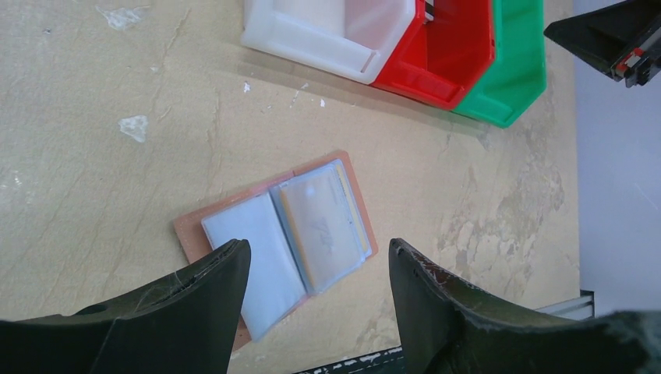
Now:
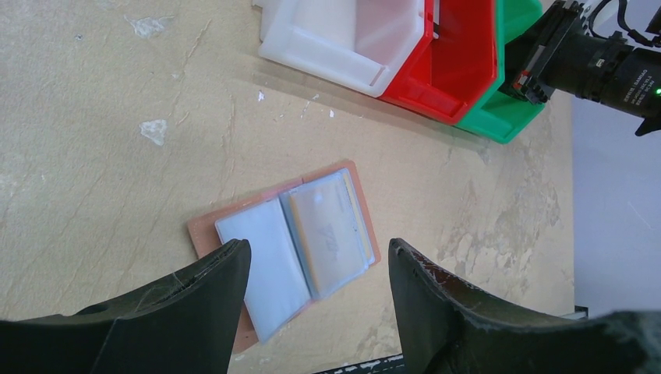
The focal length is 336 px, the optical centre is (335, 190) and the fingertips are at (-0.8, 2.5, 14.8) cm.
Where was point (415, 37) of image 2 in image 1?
[406, 18]
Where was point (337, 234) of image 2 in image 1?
[331, 227]
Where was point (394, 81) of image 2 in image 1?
[386, 66]
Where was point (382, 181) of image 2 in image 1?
[377, 171]
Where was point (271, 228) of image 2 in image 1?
[262, 224]
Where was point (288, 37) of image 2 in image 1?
[271, 23]
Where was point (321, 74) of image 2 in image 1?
[309, 62]
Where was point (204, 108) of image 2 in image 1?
[187, 102]
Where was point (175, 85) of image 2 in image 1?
[155, 79]
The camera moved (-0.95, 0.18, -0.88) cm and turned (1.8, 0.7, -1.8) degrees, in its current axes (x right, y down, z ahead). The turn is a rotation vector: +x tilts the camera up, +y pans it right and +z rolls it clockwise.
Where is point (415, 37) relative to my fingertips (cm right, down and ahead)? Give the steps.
Same point in image 1: (406, 18)
Lens distortion: small
With the camera's turn undone = (406, 18) rotated by (-1.8, -0.7, 1.8) degrees = (406, 34)
Shift in x = 406 - 415 = -9 px, too small to triangulate
Depth: about 27.3 cm
Right of the camera: about 6.6 cm
Down from the camera: about -12.6 cm
Offset = (right, down, depth) - fingertips = (6.6, -12.6, 27.3) - (-0.8, 2.5, 14.8) = (7.4, -15.1, 12.5) cm
Between the fingers? no
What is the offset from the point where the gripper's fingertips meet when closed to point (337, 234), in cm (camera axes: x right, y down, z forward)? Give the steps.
Same point in image 1: (331, 227)
Lens distortion: small
With the camera's turn undone = (331, 227) rotated by (-1.8, -0.7, 1.8) degrees = (326, 238)
Shift in x = 326 - 337 = -11 px
Pixels from centre = 326 - 335 = -9 px
Depth = (focal length * move right - pixels from centre * move ahead) / shift = (336 * (-0.95) - (-9) * (-0.88)) / (-11) = (-319.2 - 7.92) / (-11) = -327.12 / (-11) = 29.7 cm
Right of the camera = (x - centre x) * depth / focal length = (337 - 335) * 29.7 / 336 = 0.2 cm
Down from the camera = (y - centre y) * depth / focal length = (234 - 190) * 29.7 / 336 = 3.9 cm
Offset = (right, down, depth) - fingertips = (0.2, 3.9, 29.7) - (-0.8, 2.5, 14.8) = (1.0, 1.4, 14.9) cm
Between the fingers? no
